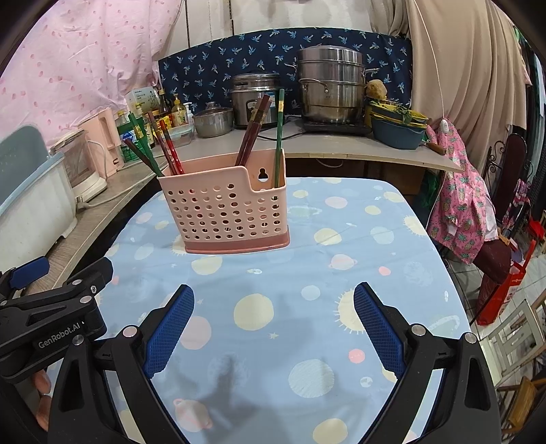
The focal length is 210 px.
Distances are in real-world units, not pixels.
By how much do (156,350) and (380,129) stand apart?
0.84 metres

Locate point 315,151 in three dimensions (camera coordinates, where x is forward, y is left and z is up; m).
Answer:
(0.608, -0.125, 0.238)

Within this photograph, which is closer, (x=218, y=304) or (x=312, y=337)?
(x=312, y=337)

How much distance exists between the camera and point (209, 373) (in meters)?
0.19

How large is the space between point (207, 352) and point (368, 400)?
7.57 inches

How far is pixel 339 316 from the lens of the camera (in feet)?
0.79

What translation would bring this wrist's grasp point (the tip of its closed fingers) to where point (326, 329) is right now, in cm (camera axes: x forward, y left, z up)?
(10.0, -6.1, -8.4)

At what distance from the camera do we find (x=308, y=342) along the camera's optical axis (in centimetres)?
21.9

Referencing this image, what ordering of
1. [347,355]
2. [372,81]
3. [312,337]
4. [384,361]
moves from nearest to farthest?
1. [384,361]
2. [347,355]
3. [312,337]
4. [372,81]

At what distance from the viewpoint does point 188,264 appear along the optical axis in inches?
12.84

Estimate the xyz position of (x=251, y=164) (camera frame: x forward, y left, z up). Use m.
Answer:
(0.316, 0.035, 0.101)

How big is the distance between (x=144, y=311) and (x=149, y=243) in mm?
163

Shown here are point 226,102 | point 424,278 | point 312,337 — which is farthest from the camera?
point 226,102

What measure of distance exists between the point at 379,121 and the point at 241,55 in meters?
0.79

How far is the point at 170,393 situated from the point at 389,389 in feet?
0.81

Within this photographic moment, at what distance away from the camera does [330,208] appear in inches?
16.37

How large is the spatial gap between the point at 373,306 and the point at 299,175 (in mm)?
646

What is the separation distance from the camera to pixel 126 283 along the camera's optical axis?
0.978 ft

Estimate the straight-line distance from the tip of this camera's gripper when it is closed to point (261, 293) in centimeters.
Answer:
15.8

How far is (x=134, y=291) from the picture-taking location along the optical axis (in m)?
0.29

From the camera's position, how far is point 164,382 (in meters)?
0.18

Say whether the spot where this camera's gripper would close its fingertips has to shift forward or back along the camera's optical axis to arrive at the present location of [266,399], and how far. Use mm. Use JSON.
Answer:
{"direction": "forward", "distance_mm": 41}

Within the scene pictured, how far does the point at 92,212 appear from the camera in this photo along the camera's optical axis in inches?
15.36

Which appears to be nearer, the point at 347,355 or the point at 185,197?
the point at 347,355

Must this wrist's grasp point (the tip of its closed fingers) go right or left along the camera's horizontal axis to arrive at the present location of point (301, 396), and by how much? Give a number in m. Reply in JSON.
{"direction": "right", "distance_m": 0.027}

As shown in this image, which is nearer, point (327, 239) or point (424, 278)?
point (424, 278)

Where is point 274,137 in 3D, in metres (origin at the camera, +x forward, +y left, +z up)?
(0.741, 0.000, 0.345)
